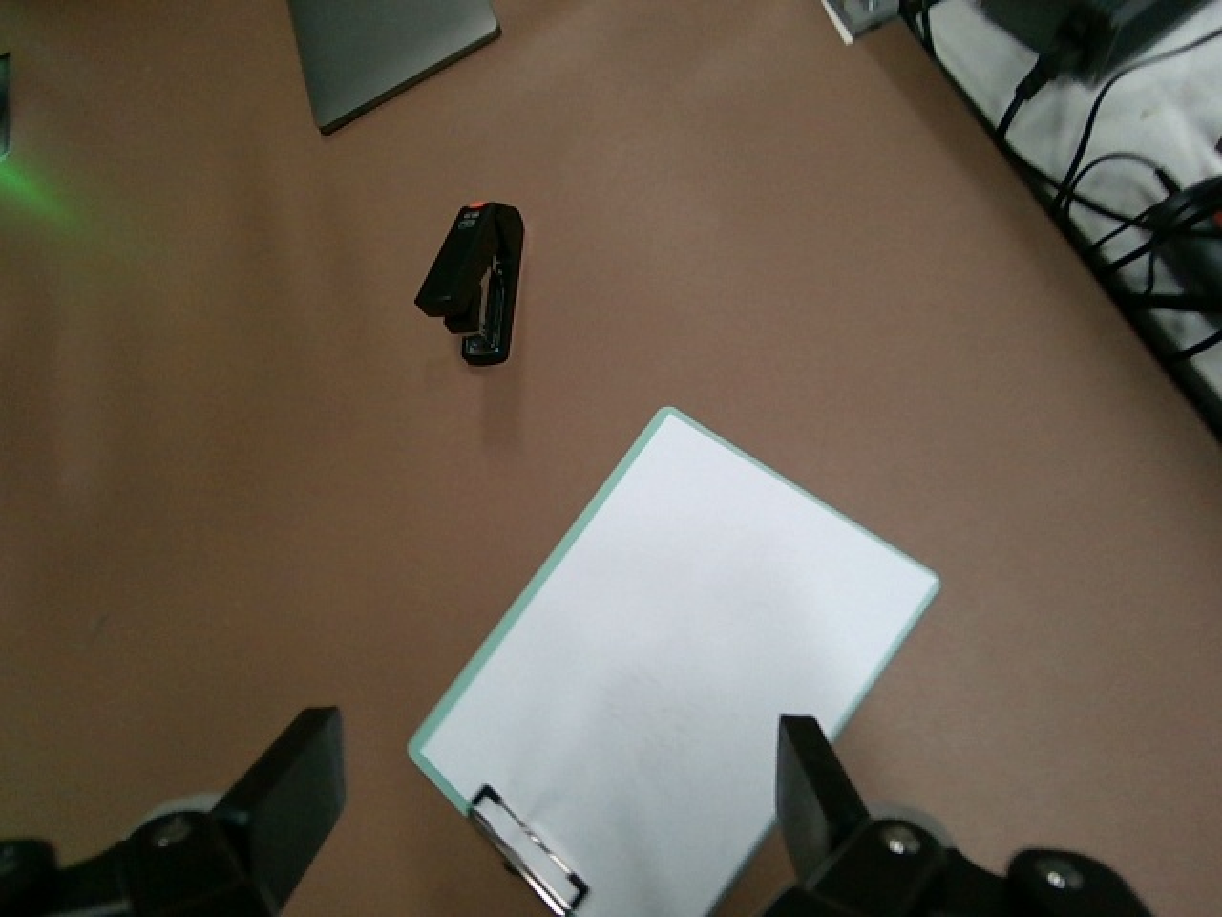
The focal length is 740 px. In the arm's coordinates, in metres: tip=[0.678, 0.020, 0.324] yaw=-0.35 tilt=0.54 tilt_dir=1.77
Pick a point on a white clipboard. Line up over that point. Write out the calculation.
White clipboard: at (711, 602)
Spot straight below the gripper: (750, 721)
Error right in the picture: about -0.021 m
Error up in the picture: about 0.074 m
Picture right, in the arm's axes = (cos(yaw), sin(yaw)) = (cos(-0.35), sin(-0.35)) = (0.939, -0.343)
Picture up, in the arm's axes = (-sin(yaw), cos(yaw)) = (0.343, 0.939)
Move = error right * picture right + error up * picture up = -0.021 * (0.939, -0.343) + 0.074 * (0.343, 0.939) = (0.006, 0.077) m
Target = tip + move = (0.678, 0.020) + (0.006, 0.077) = (0.684, 0.097) m
Distance to move = sqrt(0.006^2 + 0.077^2) = 0.077 m
Lined up already (within 0.02 m)? 0.077 >= 0.02, so no
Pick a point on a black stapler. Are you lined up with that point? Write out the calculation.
Black stapler: at (468, 291)
Spot straight below the gripper: (750, 721)
Error right in the picture: about -0.174 m
Error up in the picture: about 0.298 m
Picture right, in the arm's axes = (cos(yaw), sin(yaw)) = (cos(-0.35), sin(-0.35)) = (0.939, -0.343)
Picture up, in the arm's axes = (-sin(yaw), cos(yaw)) = (0.343, 0.939)
Move = error right * picture right + error up * picture up = -0.174 * (0.939, -0.343) + 0.298 * (0.343, 0.939) = (-0.061, 0.340) m
Target = tip + move = (0.678, 0.020) + (-0.061, 0.340) = (0.617, 0.360) m
Distance to move = sqrt((-0.061)^2 + 0.340^2) = 0.345 m
Lined up (within 0.02 m)? 0.345 >= 0.02, so no
